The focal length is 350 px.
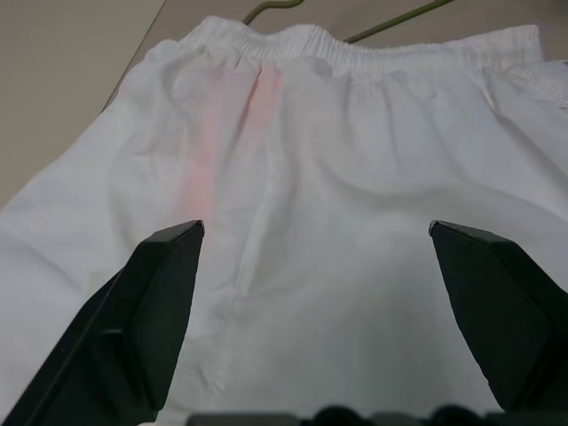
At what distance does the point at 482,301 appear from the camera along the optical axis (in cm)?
7.9

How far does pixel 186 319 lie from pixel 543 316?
0.253 feet

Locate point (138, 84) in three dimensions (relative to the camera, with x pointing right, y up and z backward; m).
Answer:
(-0.111, 0.096, -0.261)

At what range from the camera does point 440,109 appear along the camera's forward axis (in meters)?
0.20

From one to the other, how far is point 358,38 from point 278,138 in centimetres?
13.4

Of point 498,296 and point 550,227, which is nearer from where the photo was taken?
point 498,296

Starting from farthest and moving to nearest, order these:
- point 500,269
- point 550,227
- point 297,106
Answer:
point 297,106
point 550,227
point 500,269

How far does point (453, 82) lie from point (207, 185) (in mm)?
157

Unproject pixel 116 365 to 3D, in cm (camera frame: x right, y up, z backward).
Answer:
(-3.0, -2.7, -6.1)

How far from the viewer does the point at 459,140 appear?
189mm

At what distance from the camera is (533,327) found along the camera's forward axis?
2.49 inches

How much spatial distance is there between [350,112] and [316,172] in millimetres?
46

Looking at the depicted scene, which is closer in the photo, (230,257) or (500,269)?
(500,269)

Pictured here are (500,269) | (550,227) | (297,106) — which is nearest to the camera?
(500,269)

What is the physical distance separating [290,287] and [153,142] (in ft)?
0.45

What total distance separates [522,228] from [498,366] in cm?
11.2

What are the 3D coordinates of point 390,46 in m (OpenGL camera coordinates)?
(0.081, 0.127, -0.265)

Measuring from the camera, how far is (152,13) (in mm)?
402

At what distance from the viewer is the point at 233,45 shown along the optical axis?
0.853 feet

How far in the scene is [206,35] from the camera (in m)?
0.27

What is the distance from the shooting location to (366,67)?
22.5 centimetres

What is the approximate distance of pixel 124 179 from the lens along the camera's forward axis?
22.1cm
